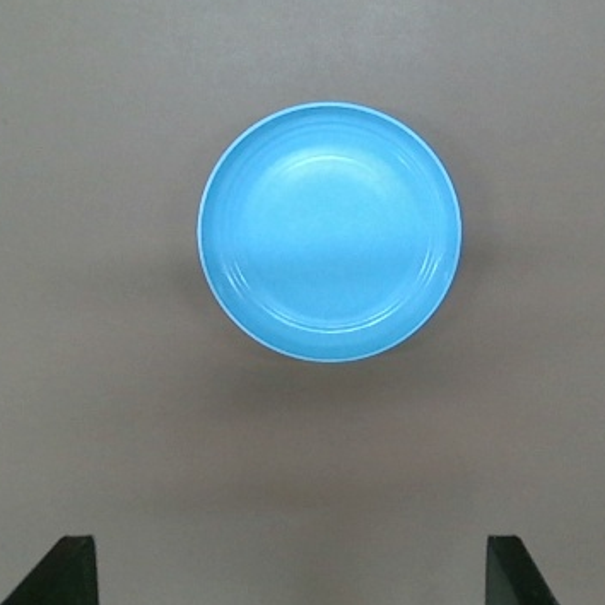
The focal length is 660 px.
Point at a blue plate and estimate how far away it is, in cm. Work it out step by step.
Position in the image: (327, 228)
Edges: (199, 232), (460, 232)
Span in the image = 460 - 199 = 261 px
Real span ≈ 19.6 cm
Distance = focal length * real span / span in the image = 660 * 19.6 / 261 = 49.6 cm
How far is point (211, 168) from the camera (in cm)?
50.5
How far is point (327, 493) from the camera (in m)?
0.58
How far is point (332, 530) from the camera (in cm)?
58.8
